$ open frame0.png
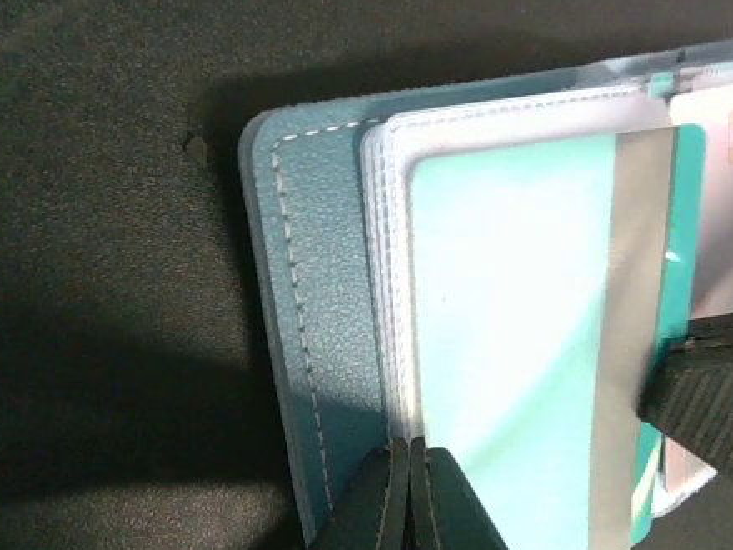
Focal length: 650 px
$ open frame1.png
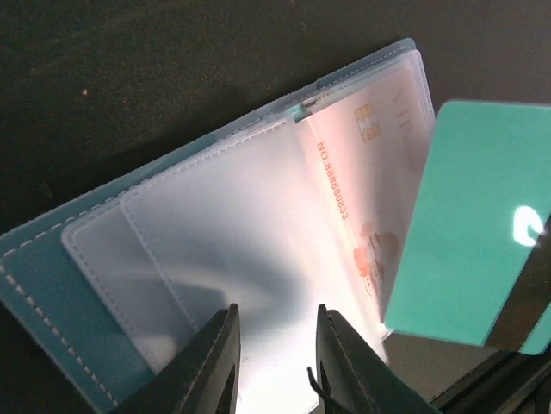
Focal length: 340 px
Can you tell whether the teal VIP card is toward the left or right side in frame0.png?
Right

